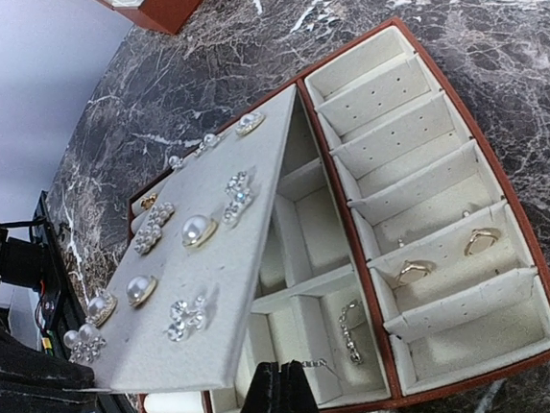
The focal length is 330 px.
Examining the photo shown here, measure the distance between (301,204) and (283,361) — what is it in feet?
0.250

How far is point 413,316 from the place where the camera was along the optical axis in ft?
0.320

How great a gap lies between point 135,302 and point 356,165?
10.3 centimetres

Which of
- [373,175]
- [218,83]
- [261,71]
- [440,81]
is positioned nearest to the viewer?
[440,81]

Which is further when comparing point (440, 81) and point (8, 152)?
point (8, 152)

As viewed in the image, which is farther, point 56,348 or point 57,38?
point 57,38

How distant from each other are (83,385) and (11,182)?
611 mm

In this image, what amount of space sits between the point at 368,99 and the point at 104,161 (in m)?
0.313

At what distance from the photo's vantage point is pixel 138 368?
0.064 meters

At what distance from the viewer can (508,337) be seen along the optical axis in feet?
0.302

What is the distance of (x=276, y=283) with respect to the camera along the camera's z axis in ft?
0.476

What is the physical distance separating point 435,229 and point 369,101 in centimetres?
6.4

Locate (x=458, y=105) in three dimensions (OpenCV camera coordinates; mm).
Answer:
(68, -38, 106)

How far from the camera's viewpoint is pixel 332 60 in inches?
5.85

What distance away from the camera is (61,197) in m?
0.417

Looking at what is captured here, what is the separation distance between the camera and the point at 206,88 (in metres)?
0.251

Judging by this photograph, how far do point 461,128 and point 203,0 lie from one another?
0.338m

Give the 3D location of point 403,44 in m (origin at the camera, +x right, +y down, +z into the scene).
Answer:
(0.060, -0.076, 0.134)

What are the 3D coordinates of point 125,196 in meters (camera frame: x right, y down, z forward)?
(-0.138, -0.009, 0.282)

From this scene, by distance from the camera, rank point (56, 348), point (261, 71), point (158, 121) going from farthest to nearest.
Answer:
point (56, 348) > point (158, 121) > point (261, 71)

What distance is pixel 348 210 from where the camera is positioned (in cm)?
12.3

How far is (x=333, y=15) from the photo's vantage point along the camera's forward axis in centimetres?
19.1

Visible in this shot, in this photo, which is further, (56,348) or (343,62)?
(56,348)
